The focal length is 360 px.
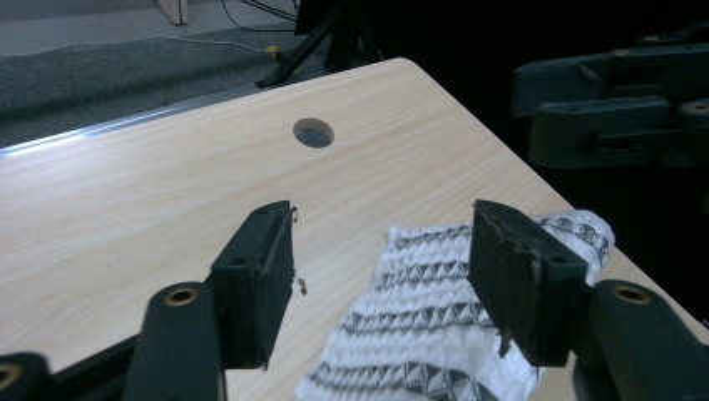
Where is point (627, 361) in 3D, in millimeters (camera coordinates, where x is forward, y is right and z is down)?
(50, 38, 23)

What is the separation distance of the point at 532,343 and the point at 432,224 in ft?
1.084

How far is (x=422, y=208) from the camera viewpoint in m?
0.408

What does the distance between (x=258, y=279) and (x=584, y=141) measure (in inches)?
4.93

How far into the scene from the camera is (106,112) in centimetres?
112.1

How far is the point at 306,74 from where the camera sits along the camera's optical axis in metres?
1.480

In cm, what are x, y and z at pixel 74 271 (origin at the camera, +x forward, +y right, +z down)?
(27.4, -21.2, 5.5)

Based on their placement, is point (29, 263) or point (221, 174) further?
point (221, 174)

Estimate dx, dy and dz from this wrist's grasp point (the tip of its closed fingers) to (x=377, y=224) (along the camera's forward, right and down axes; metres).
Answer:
(0.265, 0.015, 0.019)

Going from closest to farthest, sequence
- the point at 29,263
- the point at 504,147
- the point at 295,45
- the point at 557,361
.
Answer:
the point at 557,361
the point at 29,263
the point at 504,147
the point at 295,45

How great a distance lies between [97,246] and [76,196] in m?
0.055

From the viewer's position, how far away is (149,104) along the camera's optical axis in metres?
1.185

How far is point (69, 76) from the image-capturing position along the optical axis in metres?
1.154

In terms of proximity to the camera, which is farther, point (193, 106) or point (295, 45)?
point (295, 45)

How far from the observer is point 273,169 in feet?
1.250

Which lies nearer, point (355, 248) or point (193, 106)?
point (355, 248)

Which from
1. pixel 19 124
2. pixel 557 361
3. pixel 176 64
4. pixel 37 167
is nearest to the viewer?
pixel 557 361

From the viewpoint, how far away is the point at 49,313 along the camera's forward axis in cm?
25.4

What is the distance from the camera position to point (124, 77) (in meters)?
1.215

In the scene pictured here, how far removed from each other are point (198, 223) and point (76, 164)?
0.403 feet

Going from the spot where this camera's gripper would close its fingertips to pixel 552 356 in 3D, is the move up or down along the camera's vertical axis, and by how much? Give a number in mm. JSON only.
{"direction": "down", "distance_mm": 24}

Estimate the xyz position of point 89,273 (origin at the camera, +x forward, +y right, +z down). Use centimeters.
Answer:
(27.6, -20.2, 5.7)

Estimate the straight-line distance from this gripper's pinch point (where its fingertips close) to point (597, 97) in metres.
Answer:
0.132

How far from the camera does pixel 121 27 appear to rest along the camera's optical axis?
53.09 inches

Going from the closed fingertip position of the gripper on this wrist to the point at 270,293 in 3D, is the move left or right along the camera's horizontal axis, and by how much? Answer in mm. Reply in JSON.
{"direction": "left", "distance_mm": 29}

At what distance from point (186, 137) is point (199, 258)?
5.48 inches

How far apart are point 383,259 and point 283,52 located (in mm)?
1370
